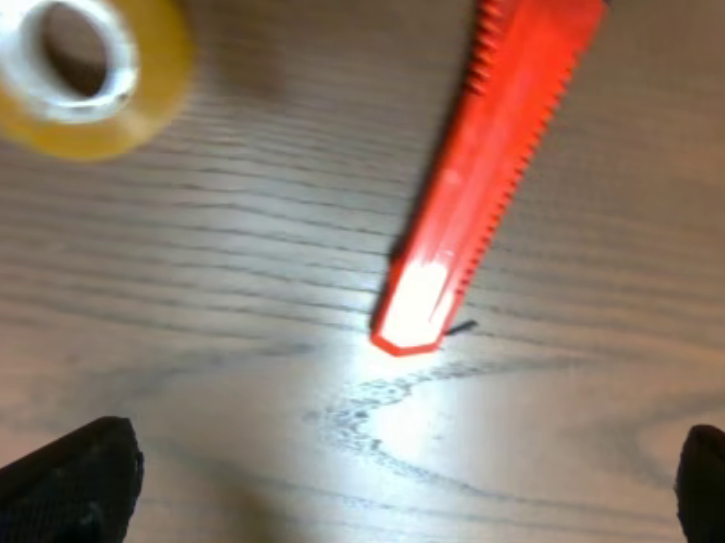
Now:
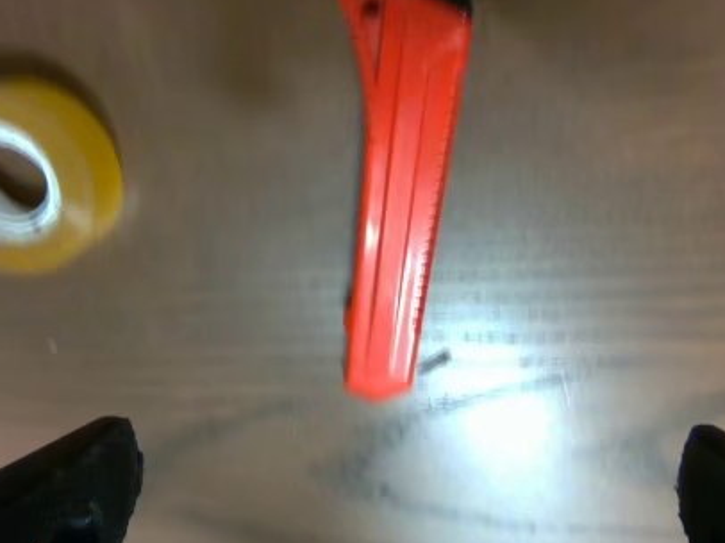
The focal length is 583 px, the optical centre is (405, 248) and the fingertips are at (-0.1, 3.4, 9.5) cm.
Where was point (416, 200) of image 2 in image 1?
[501, 170]
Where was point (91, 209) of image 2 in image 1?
[147, 109]
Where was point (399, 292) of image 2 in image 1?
[455, 255]
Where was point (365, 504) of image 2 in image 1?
[351, 457]
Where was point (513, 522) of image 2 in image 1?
[487, 491]
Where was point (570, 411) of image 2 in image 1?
[569, 393]
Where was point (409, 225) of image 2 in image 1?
[486, 192]
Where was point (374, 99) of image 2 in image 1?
[493, 55]
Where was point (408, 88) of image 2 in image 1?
[530, 54]
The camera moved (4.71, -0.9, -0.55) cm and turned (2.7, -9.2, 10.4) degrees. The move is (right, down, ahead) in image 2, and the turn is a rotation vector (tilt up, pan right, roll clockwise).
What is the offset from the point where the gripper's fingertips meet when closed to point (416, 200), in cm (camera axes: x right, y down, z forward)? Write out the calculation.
Same point in image 1: (501, 170)
Lens distortion: small
With the camera's turn undone = (501, 170) rotated by (-2.7, 9.2, -10.4) degrees = (585, 170)
Shift in x = 585 - 416 = 169 px
Pixels from centre = 585 - 405 = 180 px
Depth = (focal length * move right - pixels from centre * move ahead) / shift = (583 * 4.71 - 180 * (-0.55)) / 169 = (2745.93 - (-99)) / 169 = 2844.93 / 169 = 16.8 cm
Right of the camera = (x - centre x) * depth / focal length = (416 - 405) * 16.8 / 583 = 0.3 cm
Down from the camera = (y - centre y) * depth / focal length = (200 - 248) * 16.8 / 583 = -1.4 cm
From the fingertips = (right, down, depth) - fingertips = (0.3, -1.4, 16.8) - (-0.1, 3.4, 9.5) = (0.4, -4.8, 7.3) cm
If I closed now, would that point be between the fingertips? no
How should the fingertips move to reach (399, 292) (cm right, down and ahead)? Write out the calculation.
Same point in image 1: (455, 255)
Lens distortion: small
With the camera's turn undone = (455, 255) rotated by (-2.7, 9.2, -10.4) degrees = (554, 265)
Shift in x = 554 - 399 = 155 px
Pixels from centre = 554 - 405 = 149 px
Depth = (focal length * move right - pixels from centre * move ahead) / shift = (583 * 4.71 - 149 * (-0.55)) / 155 = (2745.93 - (-81.95)) / 155 = 2827.88 / 155 = 18.2 cm
Right of the camera = (x - centre x) * depth / focal length = (399 - 405) * 18.2 / 583 = -0.2 cm
Down from the camera = (y - centre y) * depth / focal length = (292 - 248) * 18.2 / 583 = 1.4 cm
From the fingertips = (right, down, depth) - fingertips = (-0.2, 1.4, 18.2) - (-0.1, 3.4, 9.5) = (-0.1, -2.0, 8.7) cm
If I closed now, would that point be between the fingertips? no
